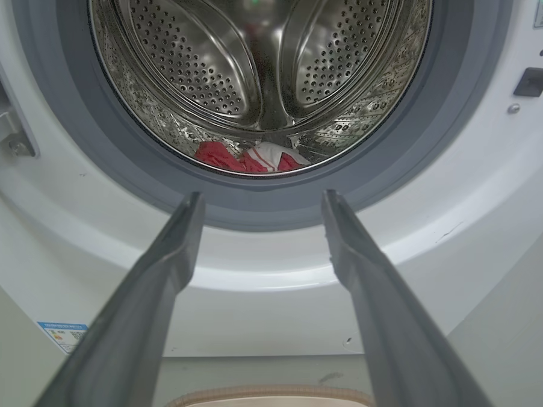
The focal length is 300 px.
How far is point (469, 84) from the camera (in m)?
0.22
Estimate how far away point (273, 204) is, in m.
0.32
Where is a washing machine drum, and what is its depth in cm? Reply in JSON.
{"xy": [206, 70], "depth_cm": 58.5}
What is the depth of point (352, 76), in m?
0.59
